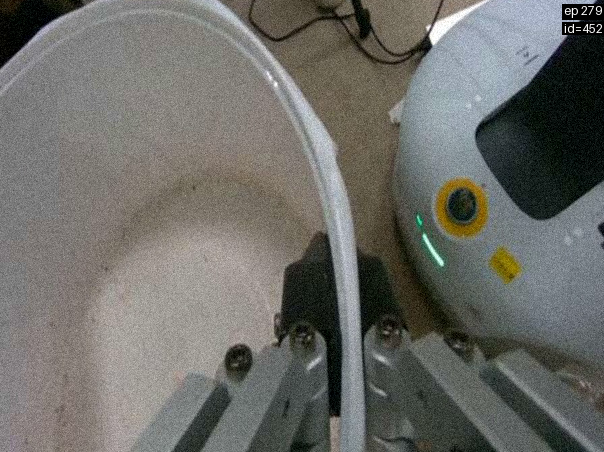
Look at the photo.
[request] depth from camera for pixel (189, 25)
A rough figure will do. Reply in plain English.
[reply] 161 mm from the camera.
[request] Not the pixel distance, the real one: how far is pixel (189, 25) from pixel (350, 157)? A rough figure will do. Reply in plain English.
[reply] Close to 800 mm.
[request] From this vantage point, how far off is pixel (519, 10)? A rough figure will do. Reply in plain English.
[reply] Somewhere near 646 mm.
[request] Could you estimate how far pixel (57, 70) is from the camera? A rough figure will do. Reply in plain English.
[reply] That's 182 mm.
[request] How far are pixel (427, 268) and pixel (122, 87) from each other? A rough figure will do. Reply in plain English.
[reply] Roughly 593 mm in a straight line.
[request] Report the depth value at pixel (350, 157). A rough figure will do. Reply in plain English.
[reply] Close to 935 mm.
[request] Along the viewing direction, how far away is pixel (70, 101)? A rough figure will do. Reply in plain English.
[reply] It's 192 mm away.
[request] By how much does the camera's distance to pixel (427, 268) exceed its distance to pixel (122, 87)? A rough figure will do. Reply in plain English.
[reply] Roughly 460 mm.
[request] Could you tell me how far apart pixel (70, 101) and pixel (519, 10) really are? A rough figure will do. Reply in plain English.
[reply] The distance is about 768 mm.
